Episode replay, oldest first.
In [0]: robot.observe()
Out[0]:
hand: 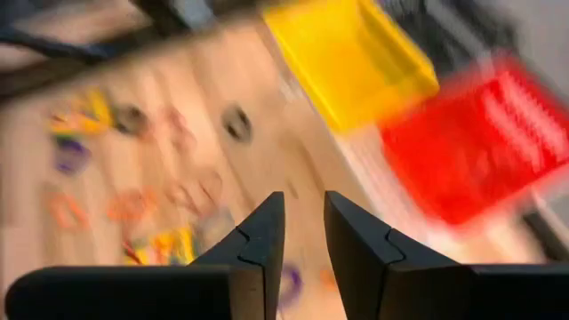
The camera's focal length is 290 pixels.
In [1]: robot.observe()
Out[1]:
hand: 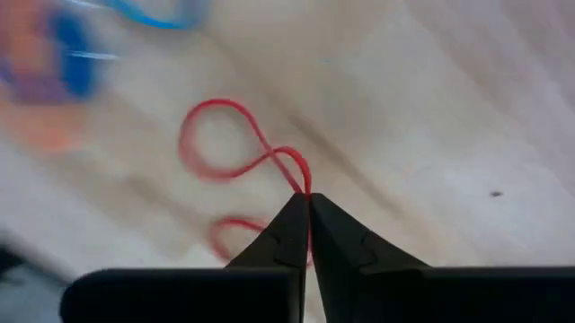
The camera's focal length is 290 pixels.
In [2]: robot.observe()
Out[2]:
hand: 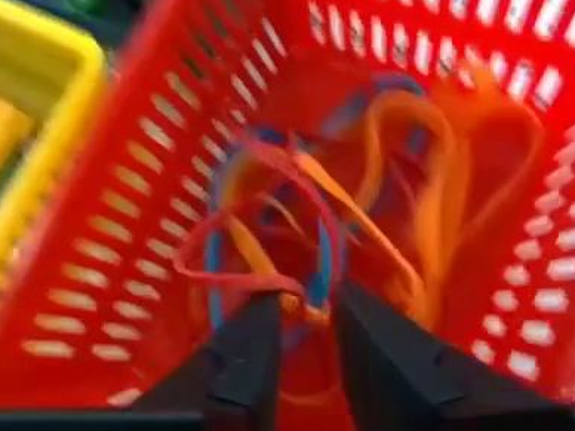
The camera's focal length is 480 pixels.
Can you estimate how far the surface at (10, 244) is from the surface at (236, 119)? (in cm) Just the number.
7.4
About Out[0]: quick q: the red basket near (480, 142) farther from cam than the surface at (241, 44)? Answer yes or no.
no
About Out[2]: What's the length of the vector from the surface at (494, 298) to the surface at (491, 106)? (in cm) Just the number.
5.5
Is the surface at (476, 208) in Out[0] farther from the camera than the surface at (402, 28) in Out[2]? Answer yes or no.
yes
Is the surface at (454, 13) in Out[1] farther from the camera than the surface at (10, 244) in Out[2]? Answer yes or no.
no
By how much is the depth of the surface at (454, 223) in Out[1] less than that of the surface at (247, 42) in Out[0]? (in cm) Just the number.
42.9
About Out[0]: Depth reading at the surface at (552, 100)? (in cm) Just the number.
25.7
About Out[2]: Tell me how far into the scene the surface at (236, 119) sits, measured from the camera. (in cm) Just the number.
15.4
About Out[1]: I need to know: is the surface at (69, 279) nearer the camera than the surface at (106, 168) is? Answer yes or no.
no
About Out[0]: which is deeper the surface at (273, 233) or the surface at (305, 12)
surface at (305, 12)
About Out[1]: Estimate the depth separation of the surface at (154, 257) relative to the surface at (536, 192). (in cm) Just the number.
5.9
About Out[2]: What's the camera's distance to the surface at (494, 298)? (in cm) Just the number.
12.8
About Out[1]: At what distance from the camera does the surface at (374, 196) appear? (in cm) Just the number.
12.4
